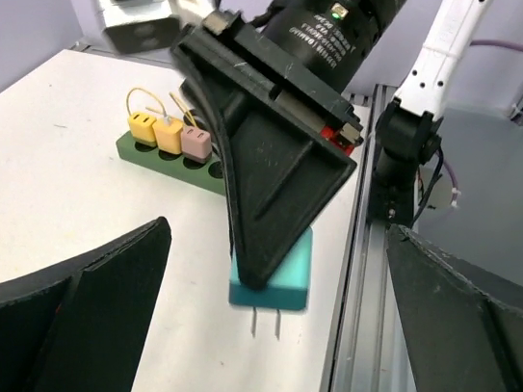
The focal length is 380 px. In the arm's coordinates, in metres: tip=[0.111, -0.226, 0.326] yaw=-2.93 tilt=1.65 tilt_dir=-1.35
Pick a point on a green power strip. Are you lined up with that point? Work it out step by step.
Green power strip: at (205, 176)
Going straight down, the gripper lands: below the picture
Error right in the picture ≈ -0.115 m
Error up in the picture ≈ 0.315 m
Picture right, in the arm's axes = (cos(yaw), sin(yaw)) = (cos(-2.93), sin(-2.93)) = (-0.978, -0.210)
Picture up, in the arm's axes = (-sin(yaw), cos(yaw)) = (0.210, -0.978)
Move = error right * picture right + error up * picture up = -0.115 * (-0.978, -0.210) + 0.315 * (0.210, -0.978) = (0.179, -0.284) m
Target = tip + move = (0.111, -0.226) + (0.179, -0.284) = (0.290, -0.510) m
Distance to move = sqrt(0.179^2 + (-0.284)^2) = 0.336 m
Lined up (within 0.02 m)? 0.336 >= 0.02, so no
